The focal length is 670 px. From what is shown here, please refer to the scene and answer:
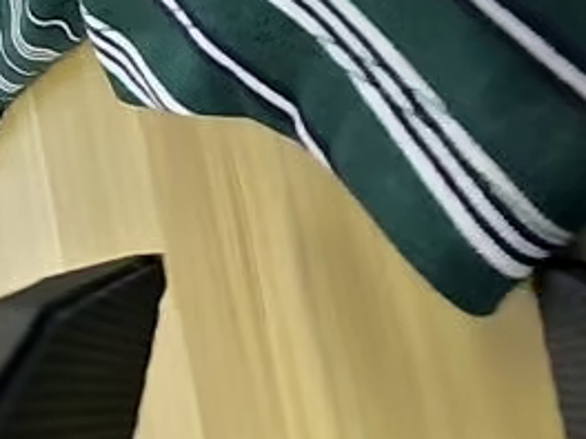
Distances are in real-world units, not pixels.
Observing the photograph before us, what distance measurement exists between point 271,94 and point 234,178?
3.5cm

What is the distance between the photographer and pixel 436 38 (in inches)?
3.72

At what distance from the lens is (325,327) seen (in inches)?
5.56

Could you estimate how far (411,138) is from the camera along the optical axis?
0.099 metres

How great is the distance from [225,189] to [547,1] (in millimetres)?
93

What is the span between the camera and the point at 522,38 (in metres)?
0.088

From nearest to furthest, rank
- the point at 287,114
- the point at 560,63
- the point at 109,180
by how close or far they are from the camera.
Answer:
1. the point at 560,63
2. the point at 287,114
3. the point at 109,180

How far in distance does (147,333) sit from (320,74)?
0.051m

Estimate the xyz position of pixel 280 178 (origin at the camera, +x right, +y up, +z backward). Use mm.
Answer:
(-3, 9, -144)

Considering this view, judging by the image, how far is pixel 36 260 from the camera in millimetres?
269

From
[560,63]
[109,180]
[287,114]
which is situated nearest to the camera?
[560,63]

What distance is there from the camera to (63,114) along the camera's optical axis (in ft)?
0.761

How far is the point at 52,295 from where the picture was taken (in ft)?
0.259

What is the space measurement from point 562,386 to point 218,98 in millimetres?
90

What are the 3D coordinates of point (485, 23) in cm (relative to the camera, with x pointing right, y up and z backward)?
(2.6, 2.7, -9.0)

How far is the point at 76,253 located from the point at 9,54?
7.7 centimetres

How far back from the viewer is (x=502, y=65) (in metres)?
0.089

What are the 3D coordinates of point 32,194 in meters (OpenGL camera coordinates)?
(-0.100, 0.010, -0.265)

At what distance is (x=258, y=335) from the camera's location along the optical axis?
0.159m

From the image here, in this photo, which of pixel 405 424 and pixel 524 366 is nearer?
pixel 524 366

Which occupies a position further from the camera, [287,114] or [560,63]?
[287,114]

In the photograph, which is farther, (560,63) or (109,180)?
(109,180)

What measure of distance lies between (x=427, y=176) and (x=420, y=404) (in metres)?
0.048
